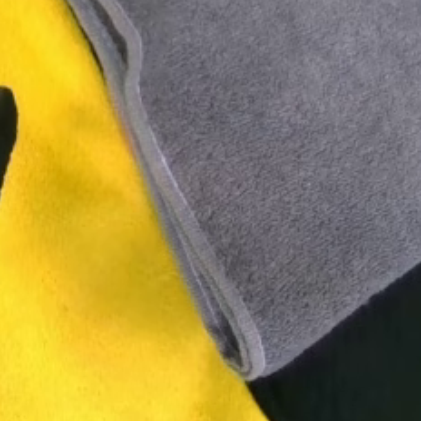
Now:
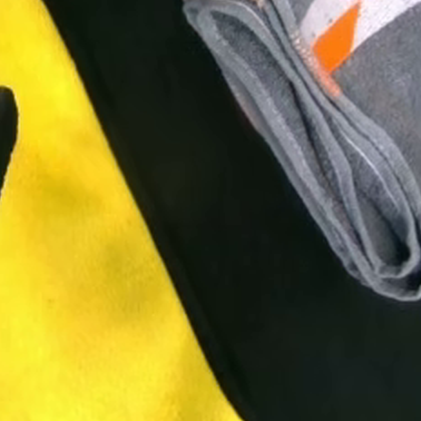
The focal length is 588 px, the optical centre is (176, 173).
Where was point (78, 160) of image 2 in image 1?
[95, 151]
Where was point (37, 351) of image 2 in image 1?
[52, 361]
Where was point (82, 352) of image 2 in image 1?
[102, 362]
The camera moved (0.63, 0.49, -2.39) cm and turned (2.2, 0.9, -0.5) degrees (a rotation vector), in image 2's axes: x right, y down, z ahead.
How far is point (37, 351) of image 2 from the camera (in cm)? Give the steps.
Same point in image 1: (52, 361)
Lens distortion: small
With the camera's turn undone = (52, 361) rotated by (-2.2, -0.9, 0.5) degrees = (39, 386)
Parallax in y = 386 - 351 = 35 px
Pixels from centre = 386 - 173 = 213 px
Depth = (focal length * move down - pixels from centre * move ahead) / parallax = (588 * 0.49 - 213 * (-2.39)) / 35 = (288.12 - (-509.07)) / 35 = 797.19 / 35 = 22.8 cm
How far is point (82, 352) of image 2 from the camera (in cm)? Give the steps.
Same point in image 1: (102, 362)
Lens distortion: small
With the camera's turn undone = (102, 362) rotated by (-2.2, -0.9, 0.5) degrees = (90, 387)
Parallax in y = 387 - 352 = 35 px
Pixels from centre = 387 - 173 = 214 px
Depth = (focal length * move down - pixels from centre * move ahead) / parallax = (588 * 0.49 - 214 * (-2.39)) / 35 = (288.12 - (-511.46)) / 35 = 799.58 / 35 = 22.8 cm
